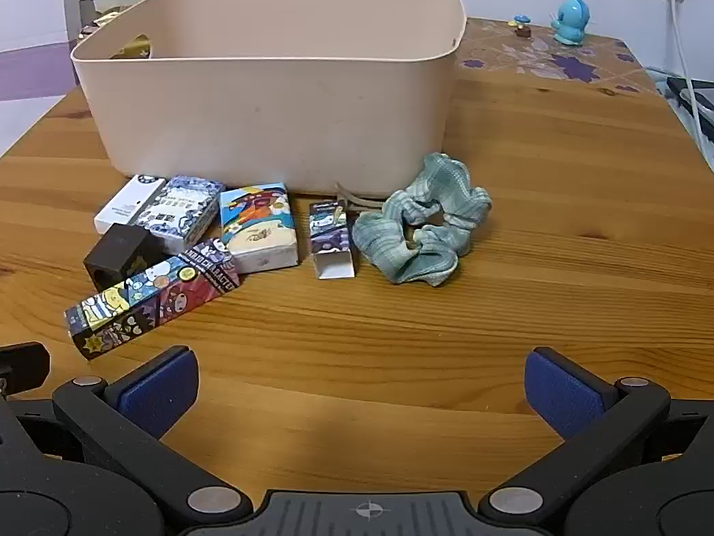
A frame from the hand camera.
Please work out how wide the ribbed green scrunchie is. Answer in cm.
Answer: Best guess: 7.9 cm.
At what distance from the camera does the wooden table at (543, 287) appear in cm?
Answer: Roughly 31.7 cm.
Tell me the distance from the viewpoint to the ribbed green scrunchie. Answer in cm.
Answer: 32.6 cm or so.
